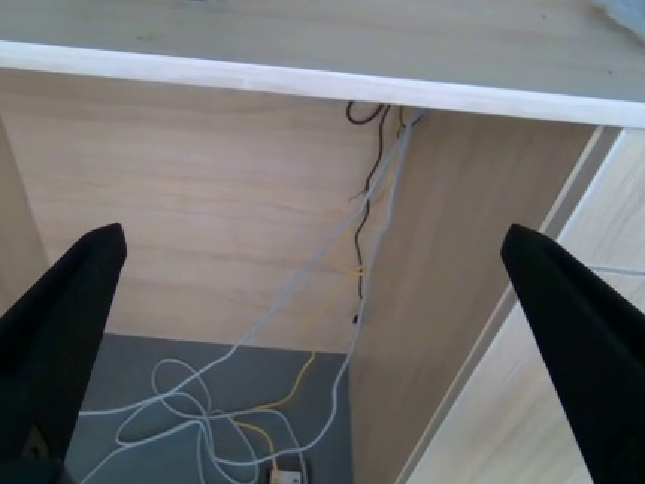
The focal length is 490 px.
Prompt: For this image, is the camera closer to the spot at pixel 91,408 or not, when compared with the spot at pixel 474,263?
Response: No

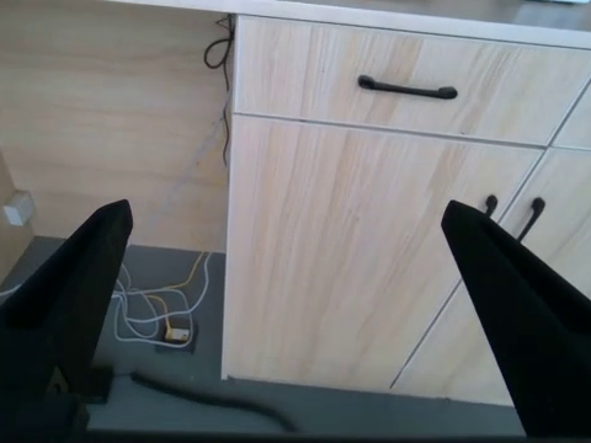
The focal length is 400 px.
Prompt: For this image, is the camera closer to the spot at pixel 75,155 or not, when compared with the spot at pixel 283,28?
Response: No

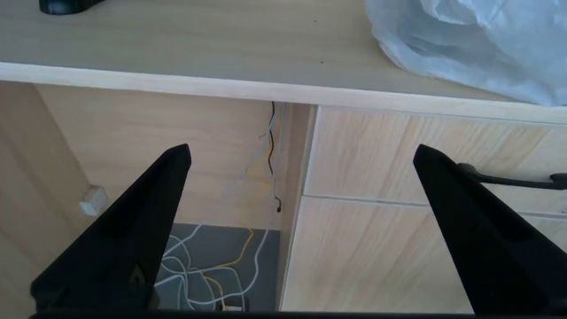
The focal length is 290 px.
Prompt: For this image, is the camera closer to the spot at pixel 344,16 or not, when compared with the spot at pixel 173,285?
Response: Yes

